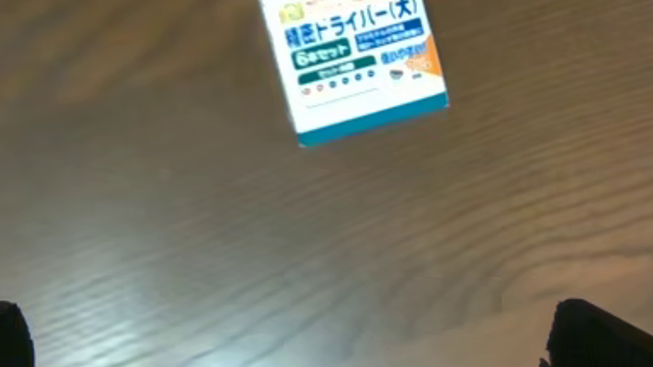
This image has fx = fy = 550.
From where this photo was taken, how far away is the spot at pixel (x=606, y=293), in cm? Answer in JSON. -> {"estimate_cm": 33.0}
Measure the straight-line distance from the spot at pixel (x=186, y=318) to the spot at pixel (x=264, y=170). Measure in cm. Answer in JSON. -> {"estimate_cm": 9.2}
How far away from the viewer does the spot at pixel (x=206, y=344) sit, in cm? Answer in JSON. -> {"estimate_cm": 30.5}
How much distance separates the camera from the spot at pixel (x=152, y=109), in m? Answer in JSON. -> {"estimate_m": 0.273}
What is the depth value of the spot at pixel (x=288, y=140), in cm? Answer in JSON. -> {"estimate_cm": 28.6}
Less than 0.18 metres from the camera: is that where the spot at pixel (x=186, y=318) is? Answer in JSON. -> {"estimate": false}
